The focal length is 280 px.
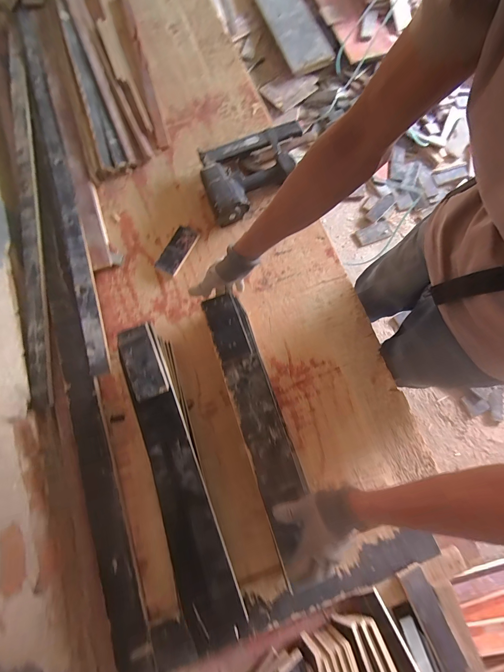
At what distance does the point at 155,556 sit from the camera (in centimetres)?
58.4

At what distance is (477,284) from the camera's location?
0.39 meters

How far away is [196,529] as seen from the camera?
51.3cm

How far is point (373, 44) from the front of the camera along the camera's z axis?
1536 mm

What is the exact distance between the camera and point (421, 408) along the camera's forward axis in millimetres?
1257

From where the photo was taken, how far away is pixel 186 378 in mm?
661

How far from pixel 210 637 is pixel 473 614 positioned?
1080 millimetres

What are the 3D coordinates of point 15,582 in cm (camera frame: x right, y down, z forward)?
(-39.5, 41.3, 47.3)

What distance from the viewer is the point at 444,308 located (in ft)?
1.50

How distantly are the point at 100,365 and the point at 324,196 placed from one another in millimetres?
560

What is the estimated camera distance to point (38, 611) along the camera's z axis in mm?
493

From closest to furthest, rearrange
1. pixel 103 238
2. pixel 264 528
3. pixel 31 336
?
pixel 264 528 < pixel 31 336 < pixel 103 238

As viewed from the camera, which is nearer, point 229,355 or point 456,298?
point 456,298

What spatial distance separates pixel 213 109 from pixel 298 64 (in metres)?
1.25

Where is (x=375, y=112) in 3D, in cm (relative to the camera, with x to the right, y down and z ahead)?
(13.4, -24.3, 30.7)

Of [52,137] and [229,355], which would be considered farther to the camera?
[52,137]

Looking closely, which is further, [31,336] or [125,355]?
[31,336]

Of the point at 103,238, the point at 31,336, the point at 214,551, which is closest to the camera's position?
the point at 214,551

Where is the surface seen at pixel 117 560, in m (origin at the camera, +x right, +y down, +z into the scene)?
(-0.275, 0.458, 0.576)

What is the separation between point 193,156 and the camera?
0.84 m

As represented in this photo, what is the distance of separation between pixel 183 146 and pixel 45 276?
546 mm

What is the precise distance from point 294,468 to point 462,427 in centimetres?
107.0

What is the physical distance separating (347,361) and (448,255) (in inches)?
12.38
